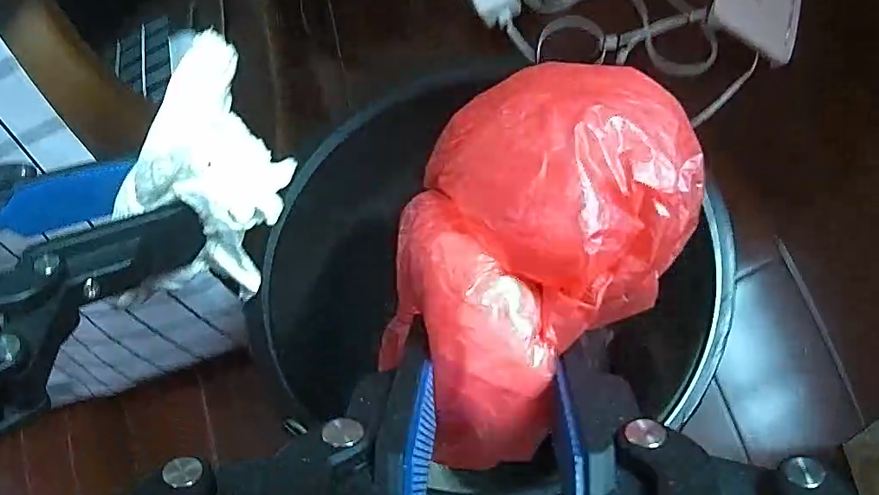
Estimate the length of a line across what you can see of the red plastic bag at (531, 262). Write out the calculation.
True span ≈ 5.3 cm
Edge pixels: (415, 199), (628, 315)
Apparent span = √((628 − 415)² + (315 − 199)²) = 243 px
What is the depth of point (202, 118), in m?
0.113
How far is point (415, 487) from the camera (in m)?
0.073
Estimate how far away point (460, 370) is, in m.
0.096
